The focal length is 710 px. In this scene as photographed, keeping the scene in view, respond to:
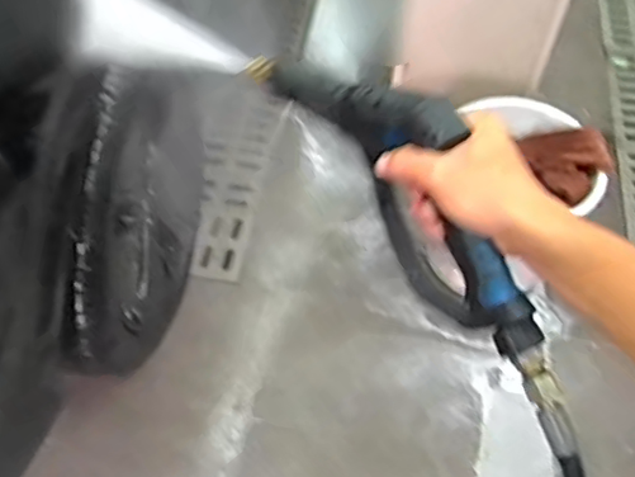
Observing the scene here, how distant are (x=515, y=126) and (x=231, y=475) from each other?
3.952 ft

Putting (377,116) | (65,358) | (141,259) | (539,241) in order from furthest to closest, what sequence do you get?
(141,259)
(65,358)
(377,116)
(539,241)

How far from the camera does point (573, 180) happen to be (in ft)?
5.92

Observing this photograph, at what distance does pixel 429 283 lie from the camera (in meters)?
0.59

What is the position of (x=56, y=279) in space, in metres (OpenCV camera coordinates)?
(-0.450, 0.071, 1.209)

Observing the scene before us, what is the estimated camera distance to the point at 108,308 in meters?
1.45

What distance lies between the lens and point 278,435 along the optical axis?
5.738ft

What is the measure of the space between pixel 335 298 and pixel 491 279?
1555mm

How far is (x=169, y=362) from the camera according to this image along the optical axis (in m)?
1.82

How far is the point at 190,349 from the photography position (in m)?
1.86

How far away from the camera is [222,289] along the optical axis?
79.95 inches

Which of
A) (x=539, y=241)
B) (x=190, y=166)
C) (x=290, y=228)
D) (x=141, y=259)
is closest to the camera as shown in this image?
(x=539, y=241)

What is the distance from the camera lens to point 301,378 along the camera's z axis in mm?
1872

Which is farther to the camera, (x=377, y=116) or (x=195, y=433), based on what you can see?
(x=195, y=433)

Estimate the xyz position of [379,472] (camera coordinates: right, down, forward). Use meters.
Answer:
(0.149, 0.561, 1.700)

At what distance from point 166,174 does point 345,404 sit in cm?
74.9

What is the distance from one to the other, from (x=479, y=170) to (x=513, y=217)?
40 mm

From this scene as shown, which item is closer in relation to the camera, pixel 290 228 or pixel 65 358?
pixel 65 358

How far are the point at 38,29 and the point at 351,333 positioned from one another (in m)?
1.19

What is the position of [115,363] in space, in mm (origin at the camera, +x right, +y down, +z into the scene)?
(-438, 271, 1527)

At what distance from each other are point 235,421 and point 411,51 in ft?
4.89

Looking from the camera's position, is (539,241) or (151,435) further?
(151,435)

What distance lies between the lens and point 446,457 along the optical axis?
182.0 centimetres
